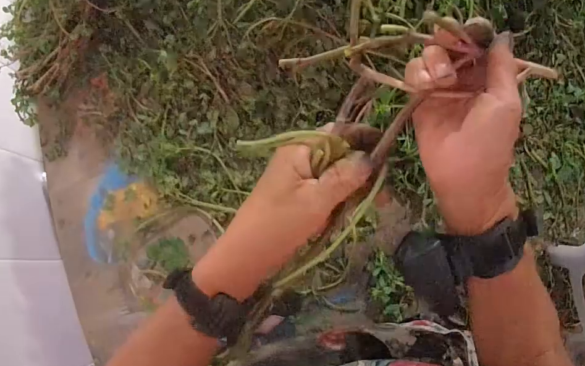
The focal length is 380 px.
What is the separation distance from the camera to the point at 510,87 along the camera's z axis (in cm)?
21.4

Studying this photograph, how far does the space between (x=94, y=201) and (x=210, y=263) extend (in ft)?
0.932

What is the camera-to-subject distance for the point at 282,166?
0.831 ft

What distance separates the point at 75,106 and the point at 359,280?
0.445m

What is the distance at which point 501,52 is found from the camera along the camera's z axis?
0.213 meters

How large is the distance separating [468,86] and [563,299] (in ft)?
3.912

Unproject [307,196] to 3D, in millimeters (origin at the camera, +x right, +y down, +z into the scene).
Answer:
(10, 8, 247)

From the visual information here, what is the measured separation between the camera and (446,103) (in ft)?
0.808

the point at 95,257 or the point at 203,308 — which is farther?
the point at 95,257

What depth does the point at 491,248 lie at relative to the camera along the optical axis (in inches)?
9.39

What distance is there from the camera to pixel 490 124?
214 mm

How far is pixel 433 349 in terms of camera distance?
12.96 inches

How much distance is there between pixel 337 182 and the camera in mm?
252

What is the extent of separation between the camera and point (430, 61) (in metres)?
0.231

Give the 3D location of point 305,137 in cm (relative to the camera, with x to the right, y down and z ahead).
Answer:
(1.0, -3.2, 27.0)

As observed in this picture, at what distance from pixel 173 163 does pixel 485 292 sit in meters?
0.355

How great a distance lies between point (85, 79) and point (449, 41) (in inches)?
18.83

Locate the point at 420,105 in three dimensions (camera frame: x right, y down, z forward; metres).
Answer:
(0.091, -0.054, 0.254)

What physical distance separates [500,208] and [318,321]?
0.242m
